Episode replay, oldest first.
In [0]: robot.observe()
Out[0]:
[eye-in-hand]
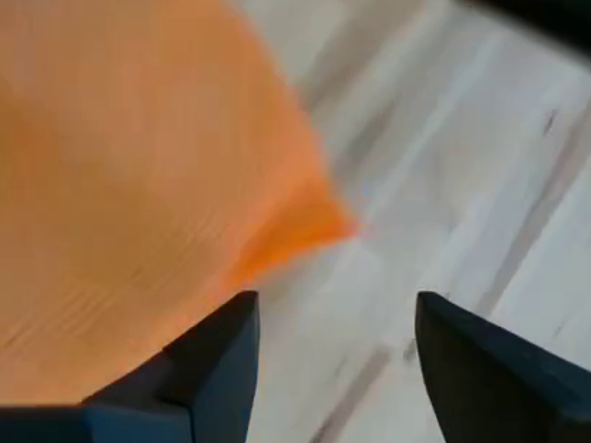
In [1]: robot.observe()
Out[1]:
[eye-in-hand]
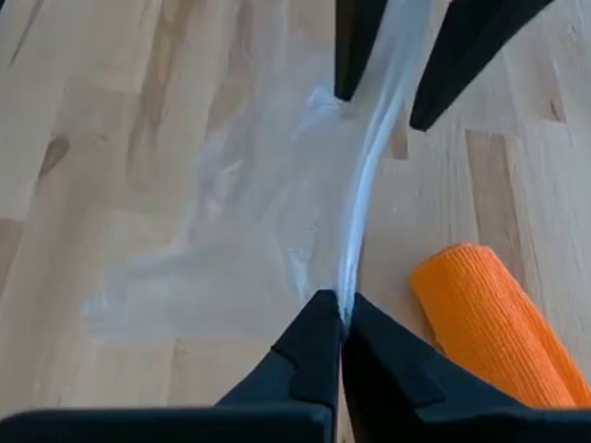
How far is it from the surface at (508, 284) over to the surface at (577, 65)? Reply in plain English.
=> Measured in 3D, the distance from the surface at (508, 284) to the surface at (577, 65) is 0.249 m.
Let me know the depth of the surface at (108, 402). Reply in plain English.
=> Relative to the camera, the surface at (108, 402) sits at a depth of 0.215 m.
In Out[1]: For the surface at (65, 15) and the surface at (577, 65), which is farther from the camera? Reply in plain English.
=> In terms of distance to the camera, between the surface at (65, 15) and the surface at (577, 65) the larger belongs to the surface at (577, 65).
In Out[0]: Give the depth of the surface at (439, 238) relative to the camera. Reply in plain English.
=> Along the camera's viewing axis, the surface at (439, 238) is 0.270 m out.
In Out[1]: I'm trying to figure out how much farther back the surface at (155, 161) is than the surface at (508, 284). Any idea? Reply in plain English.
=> The difference in camera distance, the surface at (155, 161) minus the surface at (508, 284), is 0.037 m.
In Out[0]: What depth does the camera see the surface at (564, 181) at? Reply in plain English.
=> Along the camera's viewing axis, the surface at (564, 181) is 0.278 m out.
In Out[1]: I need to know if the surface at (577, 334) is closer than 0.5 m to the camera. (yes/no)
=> yes
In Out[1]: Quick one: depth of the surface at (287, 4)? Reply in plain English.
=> The distance between the lens and the surface at (287, 4) is 0.349 m.
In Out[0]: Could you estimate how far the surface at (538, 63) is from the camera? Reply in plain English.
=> Measured from the camera, the surface at (538, 63) is 0.294 m away.
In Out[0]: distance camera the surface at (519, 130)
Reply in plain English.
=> By my estimate, the surface at (519, 130) is 0.285 m from the camera.
